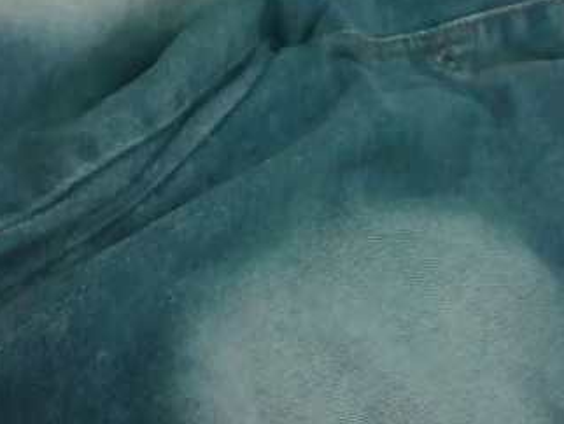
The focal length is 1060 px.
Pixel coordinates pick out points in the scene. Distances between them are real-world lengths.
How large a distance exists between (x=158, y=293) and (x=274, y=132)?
7.7 centimetres

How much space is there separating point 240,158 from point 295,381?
0.070 m

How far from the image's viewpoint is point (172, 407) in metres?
0.259

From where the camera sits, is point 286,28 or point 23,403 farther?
point 286,28

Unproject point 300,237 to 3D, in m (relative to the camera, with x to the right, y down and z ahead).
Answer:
(0.005, 0.007, 0.311)

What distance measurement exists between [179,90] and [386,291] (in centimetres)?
8.5

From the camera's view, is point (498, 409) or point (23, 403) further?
point (498, 409)

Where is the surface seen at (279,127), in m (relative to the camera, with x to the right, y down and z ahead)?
(-0.001, -0.026, 0.330)

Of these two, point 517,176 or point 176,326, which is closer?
point 176,326

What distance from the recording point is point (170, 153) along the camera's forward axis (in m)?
0.299

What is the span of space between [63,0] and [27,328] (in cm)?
11.0

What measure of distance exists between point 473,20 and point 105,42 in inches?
6.82

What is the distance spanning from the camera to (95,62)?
312 millimetres

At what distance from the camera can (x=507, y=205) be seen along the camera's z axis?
367mm

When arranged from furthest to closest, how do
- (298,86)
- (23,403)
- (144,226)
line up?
(298,86), (144,226), (23,403)

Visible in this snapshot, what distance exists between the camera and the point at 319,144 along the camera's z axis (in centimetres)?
33.0

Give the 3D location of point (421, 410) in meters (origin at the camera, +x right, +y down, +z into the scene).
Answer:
(0.038, 0.054, 0.295)

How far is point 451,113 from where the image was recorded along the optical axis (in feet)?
1.261

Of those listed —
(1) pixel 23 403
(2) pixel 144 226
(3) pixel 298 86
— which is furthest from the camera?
(3) pixel 298 86

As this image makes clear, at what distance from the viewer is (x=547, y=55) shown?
0.440 m

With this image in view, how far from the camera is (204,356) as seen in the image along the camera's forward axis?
10.72 inches

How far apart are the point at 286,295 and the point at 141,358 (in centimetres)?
5.4

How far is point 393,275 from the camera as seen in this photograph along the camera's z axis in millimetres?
323
